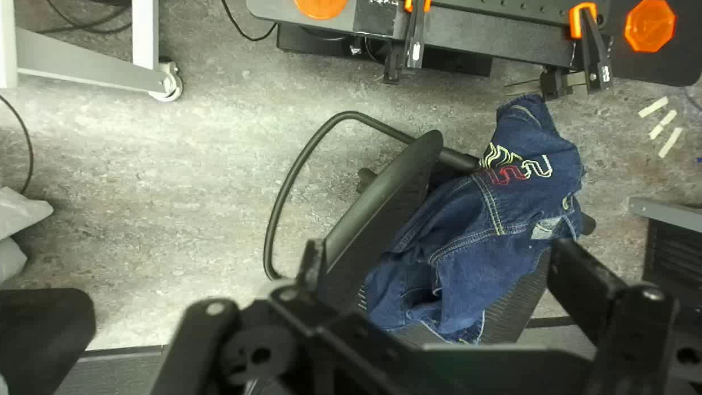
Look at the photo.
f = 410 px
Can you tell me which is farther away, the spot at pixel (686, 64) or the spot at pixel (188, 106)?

The spot at pixel (188, 106).

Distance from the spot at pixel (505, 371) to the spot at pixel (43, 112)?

Roughly 1464 mm.

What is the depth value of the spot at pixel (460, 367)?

Roughly 87 mm.

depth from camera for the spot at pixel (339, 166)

Roughly 1324 mm.

